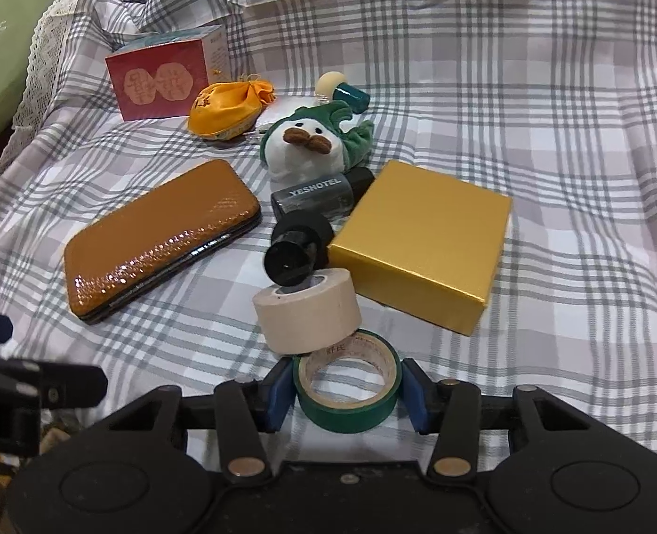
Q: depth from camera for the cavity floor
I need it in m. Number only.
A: No cavity floor in this image.
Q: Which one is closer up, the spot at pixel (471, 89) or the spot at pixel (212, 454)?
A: spot at pixel (212, 454)
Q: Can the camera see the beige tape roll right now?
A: Yes.
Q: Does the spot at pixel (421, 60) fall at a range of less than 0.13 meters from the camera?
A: No.
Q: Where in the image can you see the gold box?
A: (423, 244)
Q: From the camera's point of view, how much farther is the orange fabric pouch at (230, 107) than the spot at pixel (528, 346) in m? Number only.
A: 0.12
